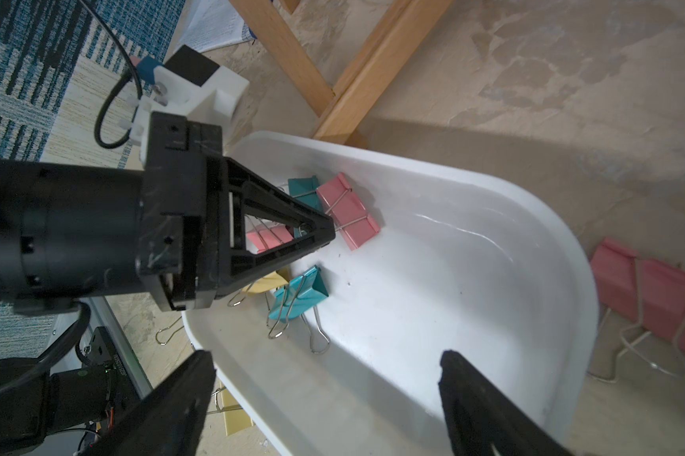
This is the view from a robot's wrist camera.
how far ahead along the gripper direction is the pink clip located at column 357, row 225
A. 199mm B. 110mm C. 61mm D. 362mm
B. 110mm
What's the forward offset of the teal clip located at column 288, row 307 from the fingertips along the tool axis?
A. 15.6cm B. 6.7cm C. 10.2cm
C. 10.2cm
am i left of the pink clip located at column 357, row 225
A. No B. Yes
B. Yes
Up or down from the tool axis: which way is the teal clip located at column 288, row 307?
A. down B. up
A. down
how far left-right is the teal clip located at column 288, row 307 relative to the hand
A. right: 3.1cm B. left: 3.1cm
B. left: 3.1cm
